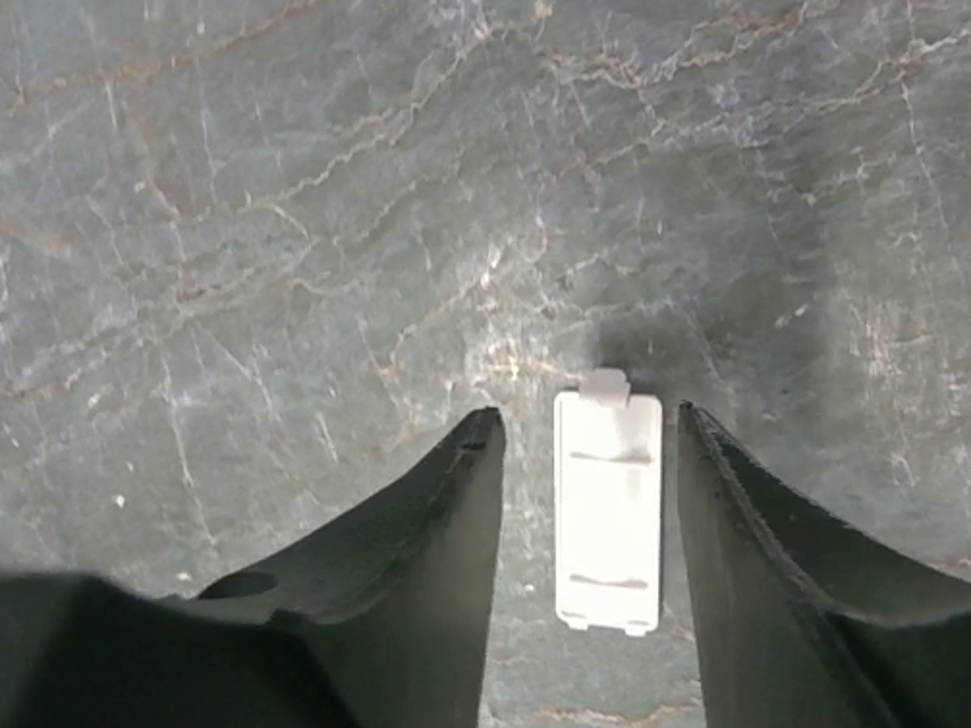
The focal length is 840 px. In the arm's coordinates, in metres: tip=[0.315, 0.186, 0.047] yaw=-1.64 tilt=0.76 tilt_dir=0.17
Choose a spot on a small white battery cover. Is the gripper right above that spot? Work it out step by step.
Small white battery cover: at (609, 423)
Where the gripper would land: (622, 387)
Offset right in the image ≈ -0.002 m
Offset up in the image ≈ -0.008 m
Image right, in the arm's axes = (cos(yaw), sin(yaw)) = (cos(-1.64), sin(-1.64)) = (-0.069, -0.998)
Image up, in the arm's axes = (-sin(yaw), cos(yaw)) = (0.998, -0.069)
Move = offset right * image right + offset up * image up = -0.002 * (-0.069, -0.998) + (-0.008) * (0.998, -0.069) = (-0.008, 0.003) m
Target = tip + move = (0.315, 0.186) + (-0.008, 0.003) = (0.307, 0.189) m
Distance to move = sqrt((-0.008)^2 + 0.003^2) = 0.009 m
Lined up (within 0.02 m)? 0.009 < 0.02, so yes
